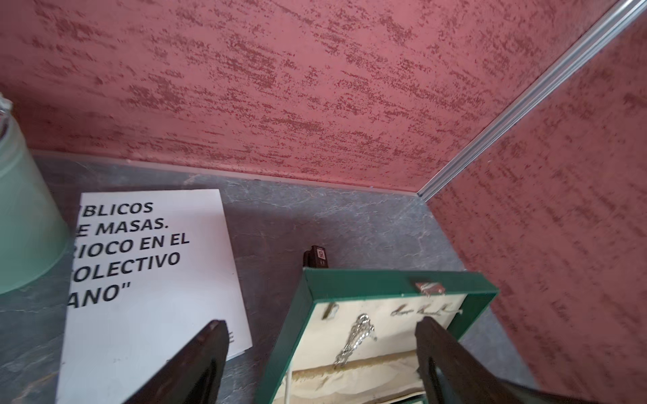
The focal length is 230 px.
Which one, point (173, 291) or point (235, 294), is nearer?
point (173, 291)

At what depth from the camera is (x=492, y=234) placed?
25.35 inches

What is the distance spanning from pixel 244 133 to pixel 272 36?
0.534 feet

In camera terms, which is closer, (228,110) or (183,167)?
(228,110)

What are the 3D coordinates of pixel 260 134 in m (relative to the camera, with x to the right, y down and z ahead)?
(-0.116, -0.117, 0.434)

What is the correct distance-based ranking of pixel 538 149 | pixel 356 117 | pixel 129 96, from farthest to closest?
pixel 538 149 → pixel 356 117 → pixel 129 96

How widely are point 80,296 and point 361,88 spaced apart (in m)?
0.463

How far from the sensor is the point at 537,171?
0.567m

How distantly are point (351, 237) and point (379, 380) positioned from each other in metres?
0.262

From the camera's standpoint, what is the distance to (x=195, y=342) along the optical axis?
0.258 feet

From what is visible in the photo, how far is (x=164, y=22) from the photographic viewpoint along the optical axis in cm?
27.1

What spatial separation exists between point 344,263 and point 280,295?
0.147 metres

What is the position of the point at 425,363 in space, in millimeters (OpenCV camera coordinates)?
(40, 59, 87)

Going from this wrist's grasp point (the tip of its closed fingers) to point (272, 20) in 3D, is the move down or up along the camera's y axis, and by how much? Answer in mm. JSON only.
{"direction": "up", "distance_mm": 274}

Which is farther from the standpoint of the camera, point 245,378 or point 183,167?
point 183,167

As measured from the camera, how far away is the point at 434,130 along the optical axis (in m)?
0.584

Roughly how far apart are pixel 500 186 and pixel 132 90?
0.830 meters

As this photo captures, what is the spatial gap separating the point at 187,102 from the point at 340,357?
387 mm

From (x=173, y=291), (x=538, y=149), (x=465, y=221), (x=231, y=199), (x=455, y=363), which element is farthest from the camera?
(x=465, y=221)

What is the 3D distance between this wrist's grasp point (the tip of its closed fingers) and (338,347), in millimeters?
158

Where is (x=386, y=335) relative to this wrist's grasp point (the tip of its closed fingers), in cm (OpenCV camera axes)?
(7.0, 8.7, 15.0)

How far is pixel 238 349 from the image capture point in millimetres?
252

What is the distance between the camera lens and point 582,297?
49.4 cm

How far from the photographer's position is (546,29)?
44.7cm

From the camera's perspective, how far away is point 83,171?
0.326 m

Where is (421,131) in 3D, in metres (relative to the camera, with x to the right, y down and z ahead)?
(0.252, -0.162, 0.571)

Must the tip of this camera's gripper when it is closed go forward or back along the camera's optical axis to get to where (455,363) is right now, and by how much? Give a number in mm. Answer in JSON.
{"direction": "back", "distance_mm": 26}
